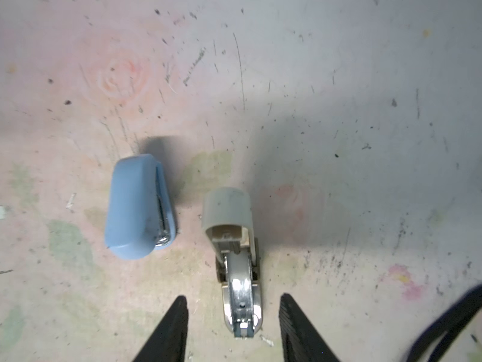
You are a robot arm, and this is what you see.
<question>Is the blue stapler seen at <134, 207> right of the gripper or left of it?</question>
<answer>Left.</answer>
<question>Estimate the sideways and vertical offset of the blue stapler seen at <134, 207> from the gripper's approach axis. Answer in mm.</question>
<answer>Left by 54 mm / up by 26 mm.</answer>
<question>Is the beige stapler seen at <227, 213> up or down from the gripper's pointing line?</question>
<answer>Up.</answer>
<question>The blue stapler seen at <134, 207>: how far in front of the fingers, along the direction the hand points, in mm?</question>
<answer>40 mm.</answer>
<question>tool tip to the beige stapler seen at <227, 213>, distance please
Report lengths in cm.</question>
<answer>4.4 cm.</answer>
